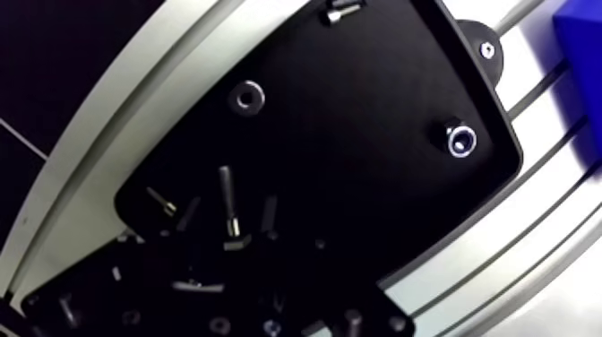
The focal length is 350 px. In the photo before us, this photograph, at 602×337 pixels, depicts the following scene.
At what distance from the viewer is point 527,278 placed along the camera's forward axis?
0.818 feet

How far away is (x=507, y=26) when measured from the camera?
15.9 centimetres

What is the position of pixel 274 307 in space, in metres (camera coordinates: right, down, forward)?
(-0.006, 0.037, 0.093)

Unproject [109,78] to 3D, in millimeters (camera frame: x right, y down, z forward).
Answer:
(-100, -53, 158)

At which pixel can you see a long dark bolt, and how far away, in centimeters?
(226, 196), 17.7 centimeters

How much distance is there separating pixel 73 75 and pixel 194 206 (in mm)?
103

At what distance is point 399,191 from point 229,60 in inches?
4.65

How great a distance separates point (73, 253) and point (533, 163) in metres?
0.332

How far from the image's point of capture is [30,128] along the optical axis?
16.6 centimetres

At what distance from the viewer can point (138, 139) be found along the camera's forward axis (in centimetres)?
17.4

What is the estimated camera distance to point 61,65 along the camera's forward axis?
15.2cm

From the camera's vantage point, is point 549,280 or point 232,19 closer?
point 232,19

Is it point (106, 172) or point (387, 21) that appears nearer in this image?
point (387, 21)

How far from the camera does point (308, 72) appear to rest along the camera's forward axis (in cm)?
16.2

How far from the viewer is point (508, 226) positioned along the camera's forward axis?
0.713ft

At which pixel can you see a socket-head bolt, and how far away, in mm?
[462,140], 171 mm

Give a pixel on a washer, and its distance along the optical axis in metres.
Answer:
(245, 93), 0.164 metres

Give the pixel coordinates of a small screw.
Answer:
[163,201]

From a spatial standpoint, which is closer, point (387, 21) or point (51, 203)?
point (387, 21)

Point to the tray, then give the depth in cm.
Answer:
(358, 134), 17.7 cm

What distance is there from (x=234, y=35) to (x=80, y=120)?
0.101 metres

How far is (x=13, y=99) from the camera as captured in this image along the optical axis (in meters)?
0.157
